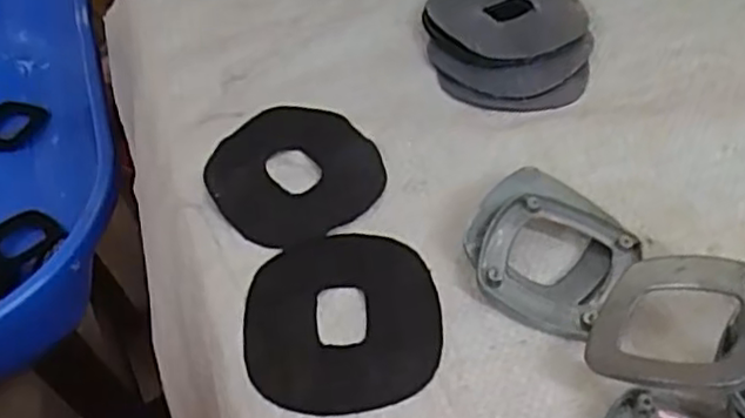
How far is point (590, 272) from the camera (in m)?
0.312
